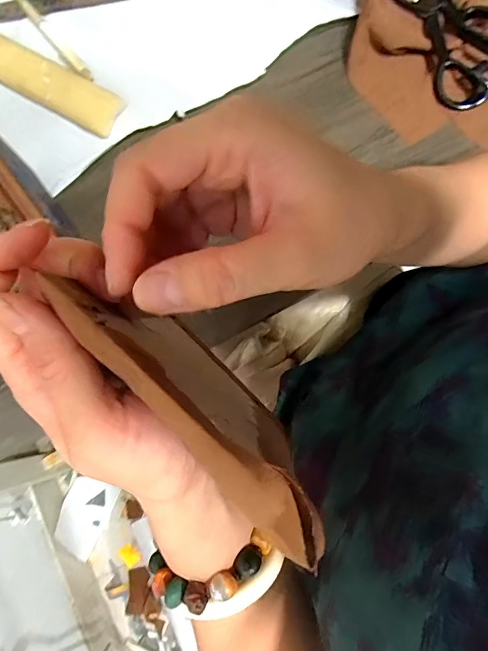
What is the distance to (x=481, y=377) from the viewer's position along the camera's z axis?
23.2 cm

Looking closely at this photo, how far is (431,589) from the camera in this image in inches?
7.00

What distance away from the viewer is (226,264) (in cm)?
13.9

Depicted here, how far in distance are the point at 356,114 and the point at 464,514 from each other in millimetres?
369

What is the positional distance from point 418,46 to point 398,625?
485mm

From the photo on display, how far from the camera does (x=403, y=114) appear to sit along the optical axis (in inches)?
16.30

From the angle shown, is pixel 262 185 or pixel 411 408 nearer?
pixel 262 185

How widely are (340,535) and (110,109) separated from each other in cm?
41.9

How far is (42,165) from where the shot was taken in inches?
16.15

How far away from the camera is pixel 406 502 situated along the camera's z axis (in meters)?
0.21

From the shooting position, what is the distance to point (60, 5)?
455mm

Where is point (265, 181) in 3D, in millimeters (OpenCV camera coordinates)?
(8, -52, 150)

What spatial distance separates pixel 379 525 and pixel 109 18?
0.54m

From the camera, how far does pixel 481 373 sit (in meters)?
0.23

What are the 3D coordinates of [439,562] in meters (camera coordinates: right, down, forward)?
(0.087, 0.105, 0.183)

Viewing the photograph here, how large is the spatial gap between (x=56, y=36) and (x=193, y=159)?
0.43 metres

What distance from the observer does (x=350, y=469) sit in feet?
0.86

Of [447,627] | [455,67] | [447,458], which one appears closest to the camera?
[447,627]

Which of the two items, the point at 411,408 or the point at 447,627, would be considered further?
the point at 411,408

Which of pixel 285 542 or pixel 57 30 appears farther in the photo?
pixel 57 30

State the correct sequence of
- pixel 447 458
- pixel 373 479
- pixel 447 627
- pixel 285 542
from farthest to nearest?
pixel 373 479 > pixel 447 458 > pixel 447 627 > pixel 285 542

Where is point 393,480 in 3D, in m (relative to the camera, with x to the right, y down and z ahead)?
(0.082, 0.085, 0.228)

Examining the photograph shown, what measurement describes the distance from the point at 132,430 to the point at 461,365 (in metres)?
0.19
